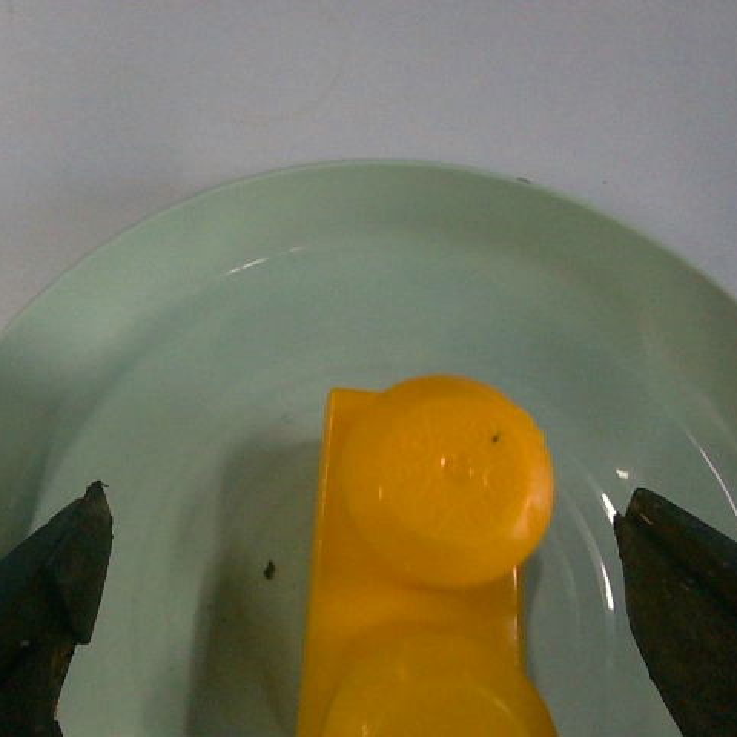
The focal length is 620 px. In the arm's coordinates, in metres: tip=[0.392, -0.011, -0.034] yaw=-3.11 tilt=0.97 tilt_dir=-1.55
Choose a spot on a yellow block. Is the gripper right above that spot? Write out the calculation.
Yellow block: at (424, 570)
Spot straight below the gripper: (360, 522)
Error right in the image ≈ 0.006 m
Error up in the image ≈ -0.010 m
Image right, in the arm's axes = (cos(yaw), sin(yaw)) = (cos(-3.11), sin(-3.11)) = (-1.000, -0.032)
Image up, in the arm's axes = (-sin(yaw), cos(yaw)) = (0.032, -1.000)
Move = error right · image right + error up · image up = 0.006 · (-1.000, -0.032) + (-0.010) · (0.032, -1.000) = (-0.006, 0.010) m
Goal = tip + move = (0.392, -0.011) + (-0.006, 0.010) = (0.386, -0.001) m
Distance to move = √((-0.006)² + 0.010²) = 0.012 m
Lined up (within 0.02 m)? 0.012 < 0.02, so yes
